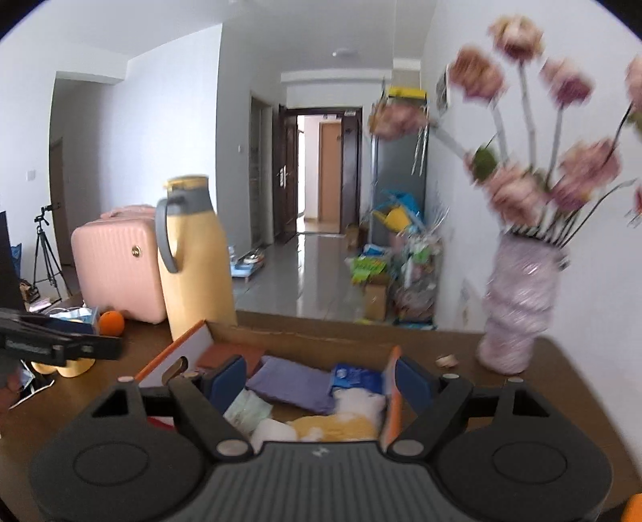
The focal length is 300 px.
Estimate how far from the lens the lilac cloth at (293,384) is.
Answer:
40.4 cm
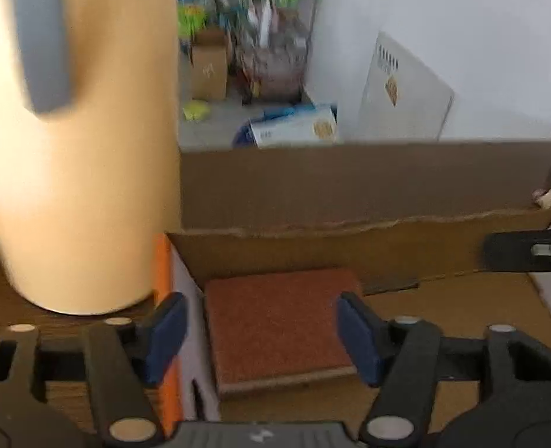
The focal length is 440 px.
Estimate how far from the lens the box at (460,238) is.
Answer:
32.4 cm
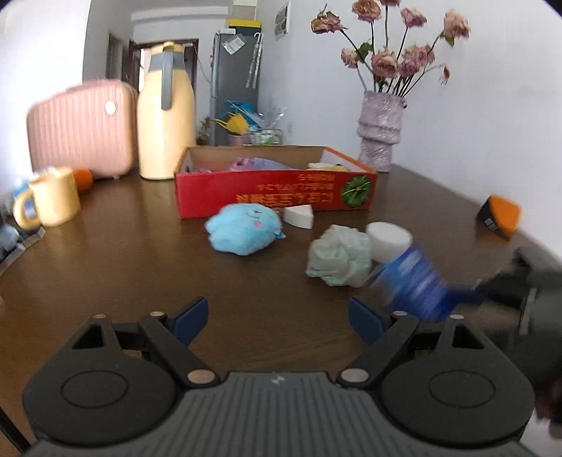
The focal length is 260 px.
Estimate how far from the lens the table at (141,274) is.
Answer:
25.5 cm
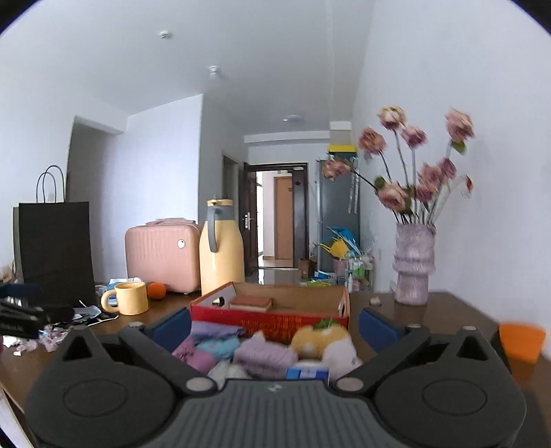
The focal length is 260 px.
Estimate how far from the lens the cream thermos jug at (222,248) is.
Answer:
73.9 cm
